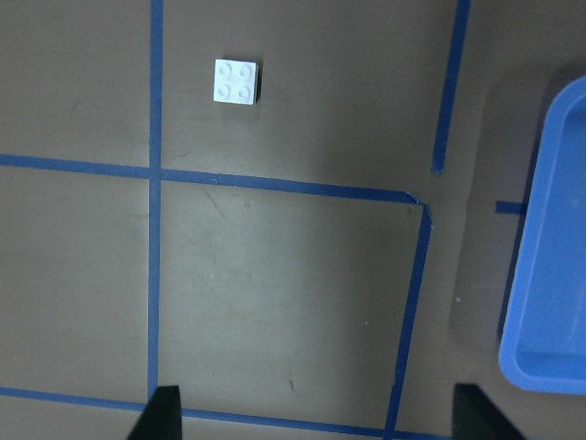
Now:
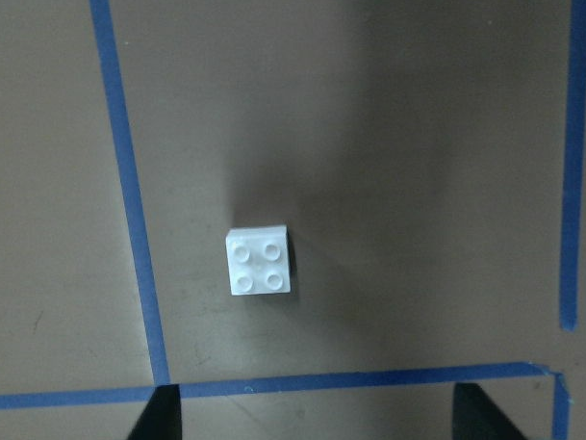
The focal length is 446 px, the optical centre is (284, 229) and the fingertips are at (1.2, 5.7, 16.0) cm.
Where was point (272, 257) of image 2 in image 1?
[244, 77]
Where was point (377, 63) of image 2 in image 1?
out of view
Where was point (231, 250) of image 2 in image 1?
[217, 69]
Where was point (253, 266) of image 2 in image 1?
[231, 81]
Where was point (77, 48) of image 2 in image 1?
out of view
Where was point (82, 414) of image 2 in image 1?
[94, 181]
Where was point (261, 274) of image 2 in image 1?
[235, 87]
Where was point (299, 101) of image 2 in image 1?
out of view
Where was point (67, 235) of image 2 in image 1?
[107, 46]
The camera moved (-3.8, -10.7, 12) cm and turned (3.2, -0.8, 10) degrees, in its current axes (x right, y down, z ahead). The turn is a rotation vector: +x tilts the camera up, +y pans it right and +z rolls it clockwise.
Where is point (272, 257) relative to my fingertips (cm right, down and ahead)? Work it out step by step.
In image 1: (244, 77)
Lens distortion: small
With the camera's turn undone = (244, 77) rotated by (-3.2, 0.8, -10) degrees = (228, 113)
Parallax in y = 113 - 257 = -144 px
Pixels from centre = 113 - 229 = -116 px
Depth = (focal length * move down - pixels from centre * move ahead) / parallax = (446 * (-10.7) - (-116) * 12) / (-144) = (-4772.2 - (-1392)) / (-144) = -3380.2 / (-144) = 23.5 cm
Right of the camera = (x - centre x) * depth / focal length = (272 - 284) * 23.5 / 446 = -0.6 cm
Down from the camera = (y - centre y) * depth / focal length = (257 - 229) * 23.5 / 446 = 1.5 cm
Offset = (right, down, depth) - fingertips = (-0.6, 1.5, 23.5) - (1.2, 5.7, 16.0) = (-1.8, -4.2, 7.5) cm
Would the fingertips close on that exact spot? no
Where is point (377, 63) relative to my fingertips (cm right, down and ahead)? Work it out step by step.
In image 1: out of view, so can't triangulate
Depth ~ 22.7 cm
Right of the camera = (x - centre x) * depth / focal length = (377 - 284) * 22.7 / 446 = 4.7 cm
Down from the camera = (y - centre y) * depth / focal length = (63 - 229) * 22.7 / 446 = -8.4 cm
Offset = (right, down, depth) - fingertips = (4.7, -8.4, 22.7) - (1.2, 5.7, 16.0) = (3.5, -14.1, 6.7) cm
Would the fingertips close on that exact spot? no
